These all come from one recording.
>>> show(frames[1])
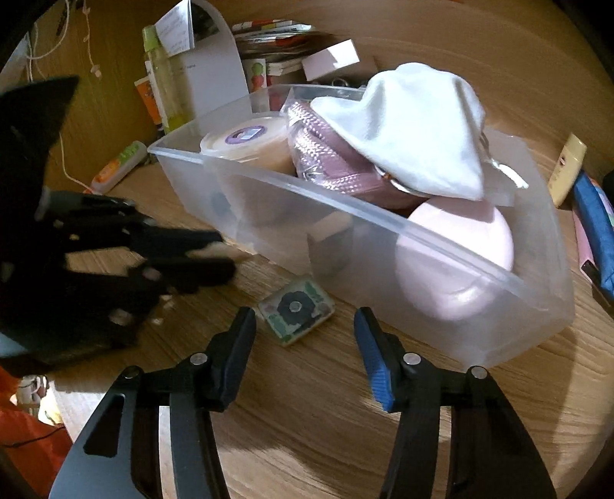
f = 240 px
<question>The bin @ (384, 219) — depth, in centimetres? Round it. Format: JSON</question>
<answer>{"result_cm": 7}</answer>
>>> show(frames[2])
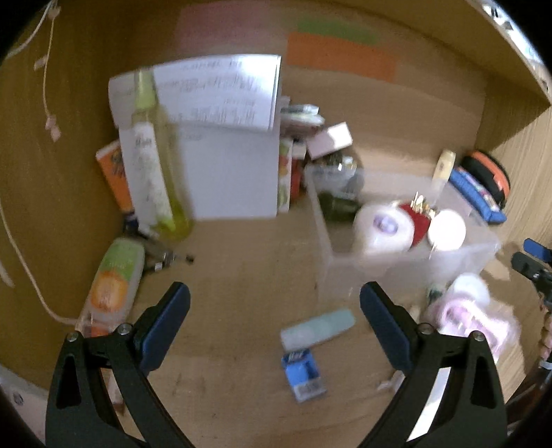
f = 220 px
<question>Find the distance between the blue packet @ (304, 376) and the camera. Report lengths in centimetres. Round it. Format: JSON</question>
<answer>{"result_cm": 14}</answer>
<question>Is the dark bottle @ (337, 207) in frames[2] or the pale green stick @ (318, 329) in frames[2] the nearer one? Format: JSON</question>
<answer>{"result": "pale green stick"}</answer>
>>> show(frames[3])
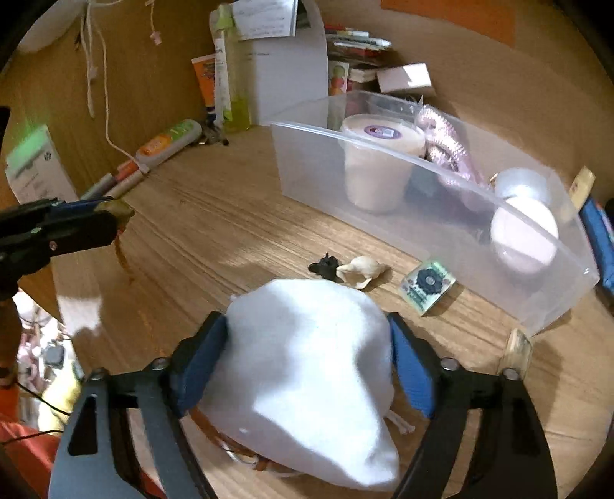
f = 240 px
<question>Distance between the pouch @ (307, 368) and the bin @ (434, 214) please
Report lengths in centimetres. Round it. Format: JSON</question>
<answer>{"result_cm": 11}</answer>
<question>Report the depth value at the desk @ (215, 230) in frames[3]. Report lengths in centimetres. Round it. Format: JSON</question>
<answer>{"result_cm": 19}</answer>
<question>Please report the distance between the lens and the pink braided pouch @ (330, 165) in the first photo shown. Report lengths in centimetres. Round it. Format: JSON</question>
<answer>{"result_cm": 12}</answer>
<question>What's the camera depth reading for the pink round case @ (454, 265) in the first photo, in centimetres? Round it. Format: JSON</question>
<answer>{"result_cm": 6}</answer>
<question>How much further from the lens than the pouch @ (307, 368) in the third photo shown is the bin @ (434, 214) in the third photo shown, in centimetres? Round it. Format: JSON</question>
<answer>{"result_cm": 5}</answer>
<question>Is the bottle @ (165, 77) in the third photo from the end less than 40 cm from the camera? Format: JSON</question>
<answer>{"result": true}</answer>
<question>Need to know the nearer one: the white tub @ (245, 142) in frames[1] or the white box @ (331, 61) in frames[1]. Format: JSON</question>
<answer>{"result": "white tub"}</answer>
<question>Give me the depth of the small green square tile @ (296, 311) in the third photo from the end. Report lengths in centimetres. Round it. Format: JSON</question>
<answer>{"result_cm": 12}</answer>
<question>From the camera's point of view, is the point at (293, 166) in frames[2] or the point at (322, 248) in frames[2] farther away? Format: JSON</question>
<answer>{"result": "point at (293, 166) in frames[2]"}</answer>
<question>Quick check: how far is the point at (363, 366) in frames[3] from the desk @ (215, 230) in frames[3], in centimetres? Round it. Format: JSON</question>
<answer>{"result_cm": 16}</answer>
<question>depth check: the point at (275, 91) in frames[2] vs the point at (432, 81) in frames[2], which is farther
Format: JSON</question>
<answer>{"result": "point at (432, 81) in frames[2]"}</answer>
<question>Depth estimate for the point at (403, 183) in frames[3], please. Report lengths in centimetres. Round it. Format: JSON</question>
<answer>{"result_cm": 12}</answer>
